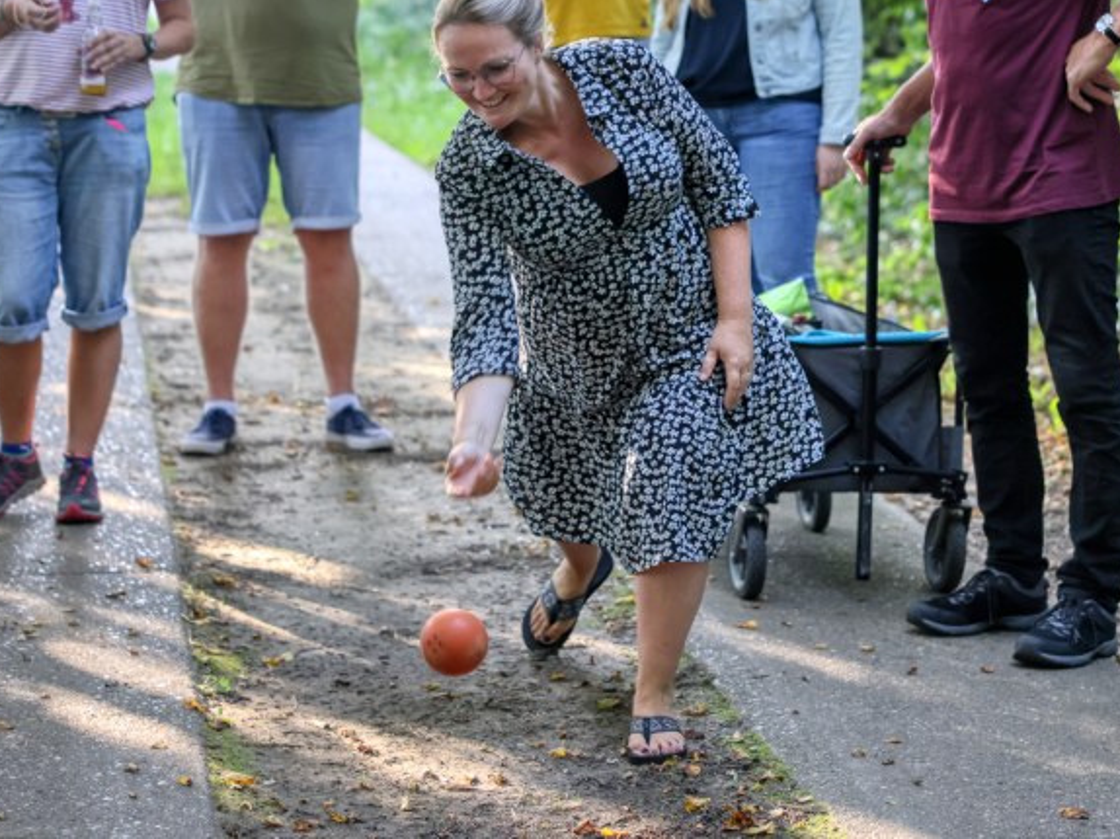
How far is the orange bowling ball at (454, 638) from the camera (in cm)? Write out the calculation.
Edges: (419, 641), (489, 641)
Real size ~ 14.7 cm
Size in the image = 489 - 419 = 70 px
Focal length ~ 1950 px
Depth = focal length * real size / size in the image = 1950 * 14.7 / 70 = 409.5 cm
